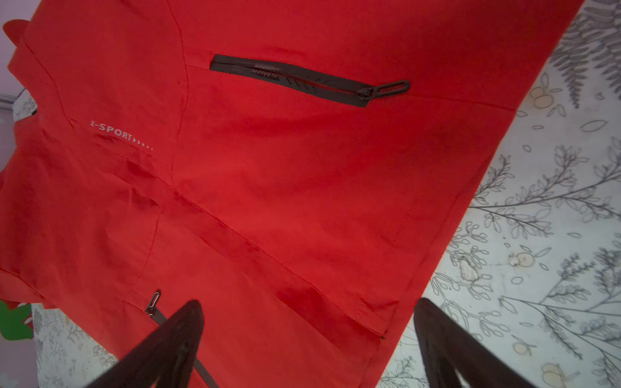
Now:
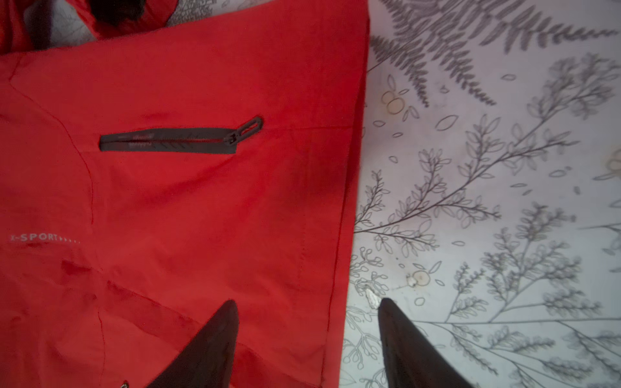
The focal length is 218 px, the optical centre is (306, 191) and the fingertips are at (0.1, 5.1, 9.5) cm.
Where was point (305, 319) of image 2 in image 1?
[389, 275]
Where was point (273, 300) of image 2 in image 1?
[362, 248]
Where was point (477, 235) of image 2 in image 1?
[596, 231]
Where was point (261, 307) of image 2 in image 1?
[345, 252]
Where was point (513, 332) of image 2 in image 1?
[609, 323]
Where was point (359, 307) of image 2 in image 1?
[449, 275]
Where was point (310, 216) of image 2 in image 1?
[427, 183]
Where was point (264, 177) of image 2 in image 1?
[390, 136]
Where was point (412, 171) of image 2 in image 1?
[544, 162]
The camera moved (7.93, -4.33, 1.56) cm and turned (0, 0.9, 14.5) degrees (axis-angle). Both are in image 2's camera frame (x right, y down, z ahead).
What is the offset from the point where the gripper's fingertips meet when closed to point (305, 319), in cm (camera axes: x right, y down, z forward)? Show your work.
Same point in image 1: (389, 275)
Lens distortion: small
Corrected for the turn = (389, 275) rotated by (0, -0.9, -14.5) degrees = (403, 252)
Shift in x = 403 - 305 = 98 px
Pixels from centre = 403 - 306 = 97 px
Depth = (focal length * move right - pixels from centre * move ahead) / shift = (218 * 7.93 - 97 * 1.56) / 98 = (1728.74 - 151.32) / 98 = 1577.42 / 98 = 16.1 cm
Right of the camera ≈ -0.1 cm
Down from the camera ≈ 8.9 cm
From the fingertips = (right, down, depth) - fingertips = (-0.1, 8.9, 16.1) - (0.1, 5.1, 9.5) = (-0.2, 3.8, 6.6) cm
Between the fingers? no
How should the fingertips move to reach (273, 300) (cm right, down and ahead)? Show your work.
Same point in image 1: (362, 248)
Lens distortion: small
Corrected for the turn = (362, 248) rotated by (0, -0.9, -14.5) degrees = (371, 232)
Shift in x = 371 - 273 = 98 px
Pixels from centre = 371 - 306 = 65 px
Depth = (focal length * move right - pixels from centre * move ahead) / shift = (218 * 7.93 - 65 * 1.56) / 98 = (1728.74 - 101.4) / 98 = 1627.34 / 98 = 16.6 cm
Right of the camera ≈ -2.5 cm
Down from the camera ≈ 7.8 cm
From the fingertips = (right, down, depth) - fingertips = (-2.5, 7.8, 16.6) - (0.1, 5.1, 9.5) = (-2.6, 2.7, 7.1) cm
Between the fingers? no
